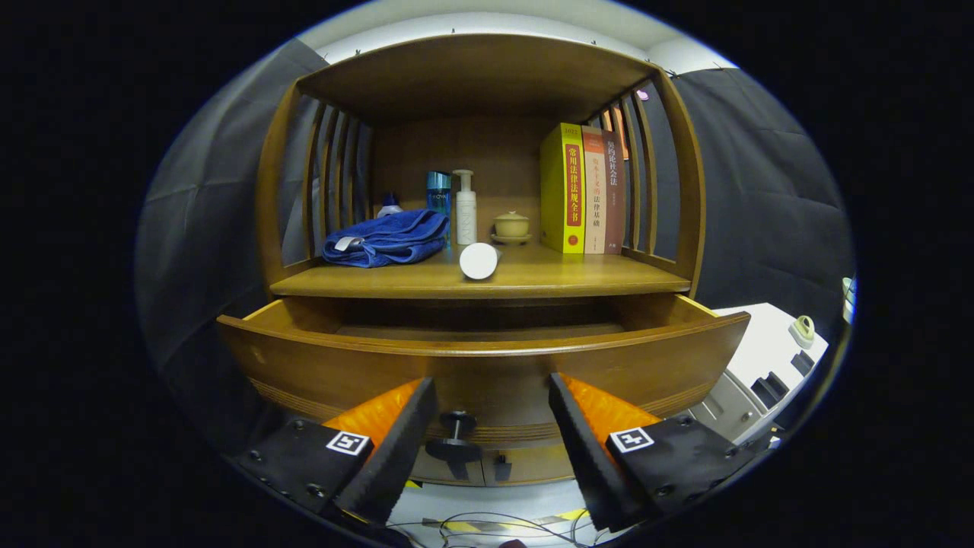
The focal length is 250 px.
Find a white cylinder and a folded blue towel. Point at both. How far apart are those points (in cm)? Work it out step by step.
White cylinder: pixel (479, 261), depth ~ 23.1 cm
Folded blue towel: pixel (386, 240), depth ~ 30.7 cm
Difference in the image plane ~ 13.6 cm
Depth difference = 30.7 - 23.1 = 7.6 cm
Total distance = sqrt(difference in the image plane**2 + depth difference**2) = sqrt(13.6**2 + 7.6**2) = 15.6 cm
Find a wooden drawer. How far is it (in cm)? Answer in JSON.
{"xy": [487, 365], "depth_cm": 14.1}
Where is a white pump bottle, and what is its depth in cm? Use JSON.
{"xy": [465, 207], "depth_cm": 49.2}
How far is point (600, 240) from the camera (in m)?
0.399
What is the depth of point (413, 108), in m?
0.376
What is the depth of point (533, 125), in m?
0.458
